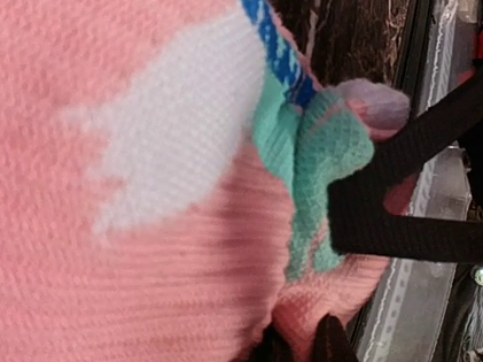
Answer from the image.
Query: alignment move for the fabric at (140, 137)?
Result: 25 millimeters to the left; 59 millimeters up
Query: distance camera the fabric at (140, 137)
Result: ~57 millimeters
